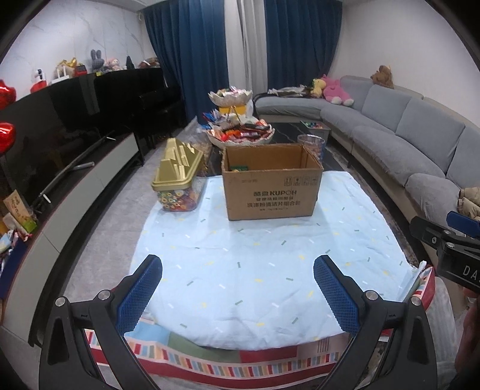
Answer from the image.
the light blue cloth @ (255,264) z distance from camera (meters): 0.386
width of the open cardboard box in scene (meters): 0.229
